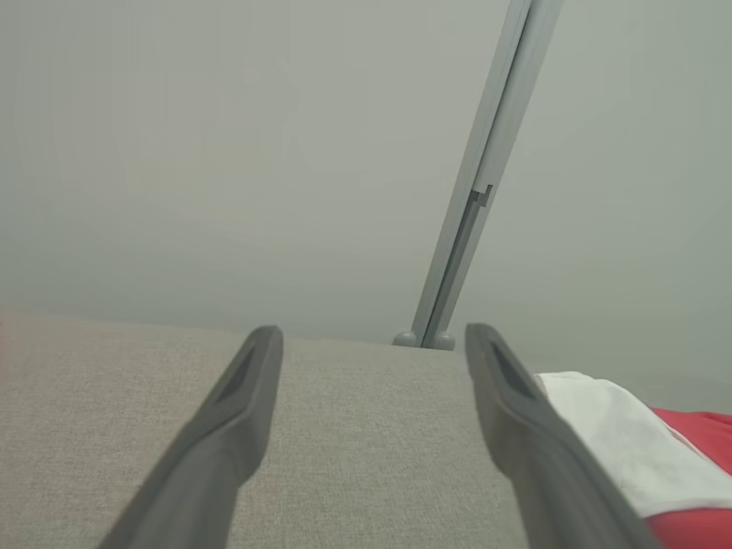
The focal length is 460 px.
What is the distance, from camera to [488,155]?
0.684 meters

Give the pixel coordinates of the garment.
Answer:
(720,454)

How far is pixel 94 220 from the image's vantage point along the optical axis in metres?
0.595

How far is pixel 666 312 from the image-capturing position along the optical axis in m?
0.871

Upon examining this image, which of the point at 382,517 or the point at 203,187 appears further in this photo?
the point at 203,187

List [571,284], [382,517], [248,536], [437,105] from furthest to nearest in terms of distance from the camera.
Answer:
1. [571,284]
2. [437,105]
3. [382,517]
4. [248,536]

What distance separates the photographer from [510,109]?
0.662 m

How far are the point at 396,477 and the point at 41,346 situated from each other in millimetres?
270

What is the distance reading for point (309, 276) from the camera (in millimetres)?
689

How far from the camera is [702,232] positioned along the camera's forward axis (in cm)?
81.0

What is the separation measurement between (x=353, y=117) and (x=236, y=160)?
16.1cm

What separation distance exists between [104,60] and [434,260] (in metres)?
0.493

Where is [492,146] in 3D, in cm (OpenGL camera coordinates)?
(18.4, 18.5, -68.0)

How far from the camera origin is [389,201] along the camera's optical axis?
0.670m

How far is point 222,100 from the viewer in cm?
57.5

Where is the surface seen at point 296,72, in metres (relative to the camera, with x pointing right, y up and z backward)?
(-0.084, 0.245, -0.580)

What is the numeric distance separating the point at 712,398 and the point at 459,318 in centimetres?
37.5

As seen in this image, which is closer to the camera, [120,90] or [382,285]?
[120,90]
